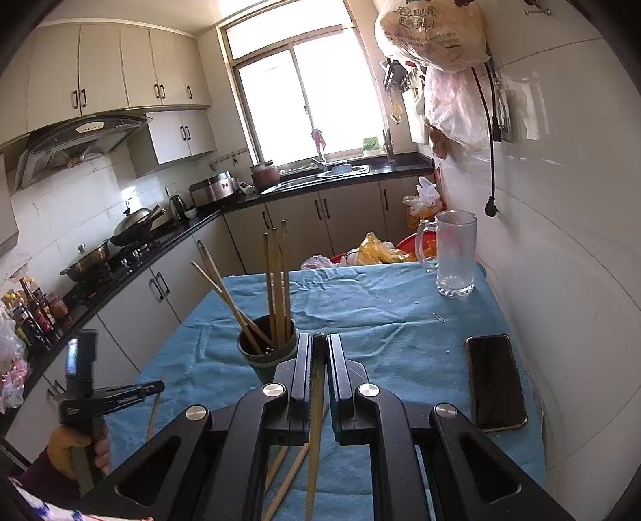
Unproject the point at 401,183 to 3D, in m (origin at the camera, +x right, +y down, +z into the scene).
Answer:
(0.468, -0.449, 1.342)

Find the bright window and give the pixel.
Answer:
(315, 93)

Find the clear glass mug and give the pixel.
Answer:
(455,254)

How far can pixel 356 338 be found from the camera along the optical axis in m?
0.41

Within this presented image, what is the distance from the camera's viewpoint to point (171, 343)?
48.7 centimetres

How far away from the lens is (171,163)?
157.1cm

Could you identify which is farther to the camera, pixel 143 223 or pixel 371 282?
pixel 143 223

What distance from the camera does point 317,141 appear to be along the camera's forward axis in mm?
1661

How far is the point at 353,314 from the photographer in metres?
0.46

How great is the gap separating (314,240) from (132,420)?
1.46 metres

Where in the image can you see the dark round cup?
[269, 353]

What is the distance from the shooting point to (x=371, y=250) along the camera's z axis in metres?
0.90

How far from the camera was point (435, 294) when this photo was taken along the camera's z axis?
1.495ft

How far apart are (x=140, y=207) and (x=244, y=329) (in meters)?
1.79

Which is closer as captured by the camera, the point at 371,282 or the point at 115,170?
the point at 371,282

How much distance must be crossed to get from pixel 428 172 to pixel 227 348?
1.33 meters

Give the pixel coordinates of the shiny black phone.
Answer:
(495, 381)

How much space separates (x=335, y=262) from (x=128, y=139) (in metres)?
1.76

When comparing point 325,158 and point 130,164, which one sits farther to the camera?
point 325,158

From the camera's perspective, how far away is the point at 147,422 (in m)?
0.29

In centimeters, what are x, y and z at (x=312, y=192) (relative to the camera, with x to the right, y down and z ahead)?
(-4.8, -41.8, 149.0)
